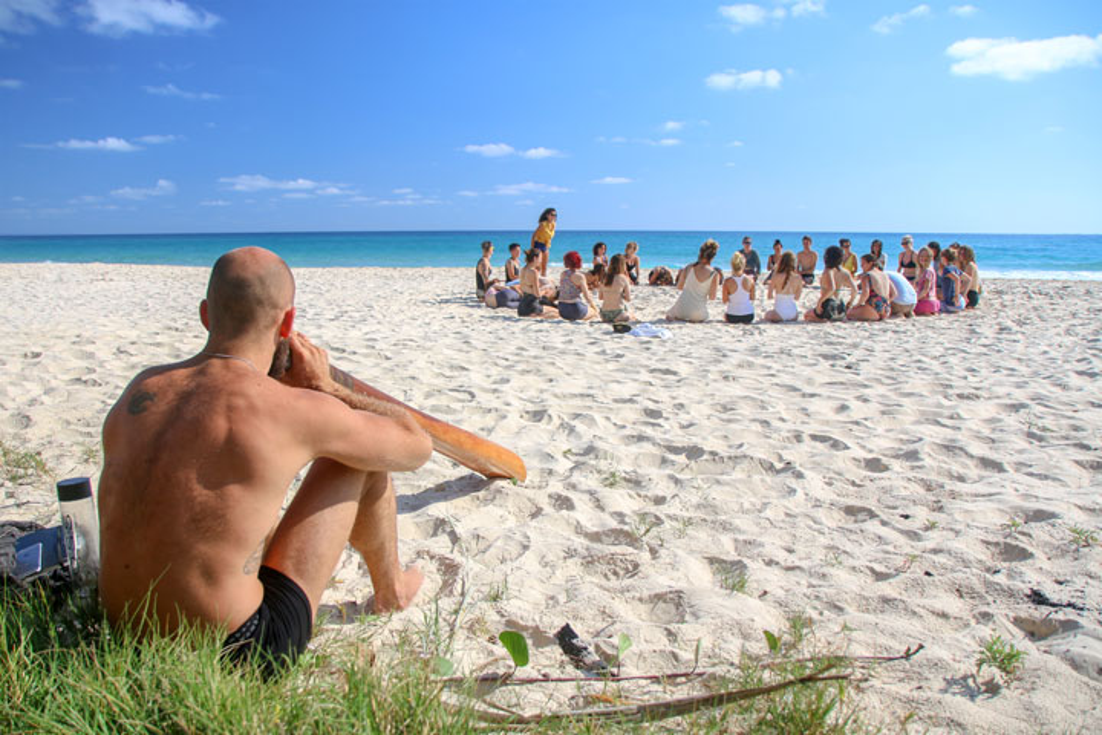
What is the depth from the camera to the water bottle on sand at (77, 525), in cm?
206.6
